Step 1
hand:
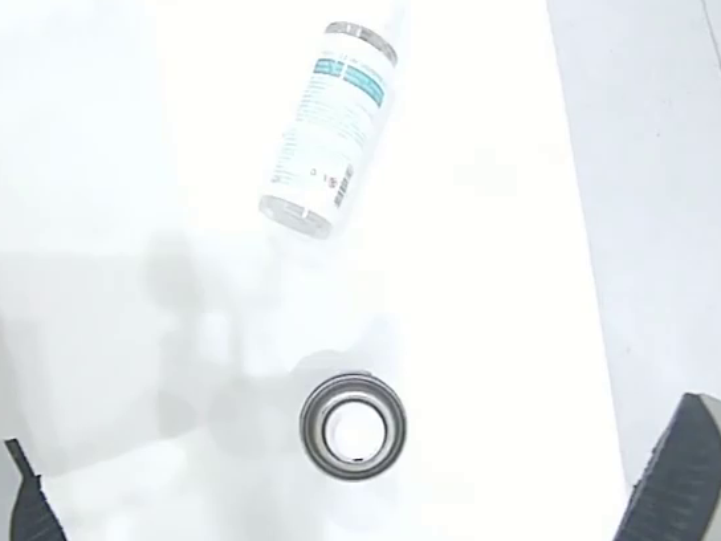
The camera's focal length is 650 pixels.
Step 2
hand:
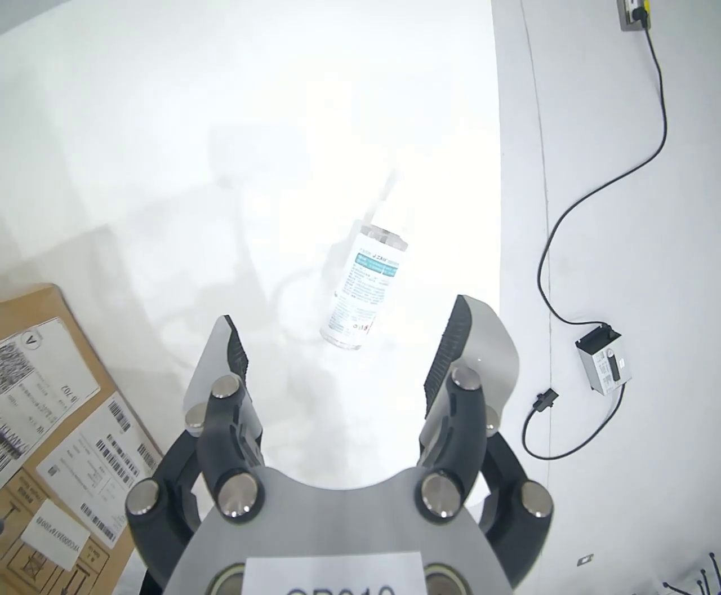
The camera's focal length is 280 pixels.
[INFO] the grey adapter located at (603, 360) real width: 150 mm.
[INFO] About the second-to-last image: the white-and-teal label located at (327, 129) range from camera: 301 mm.
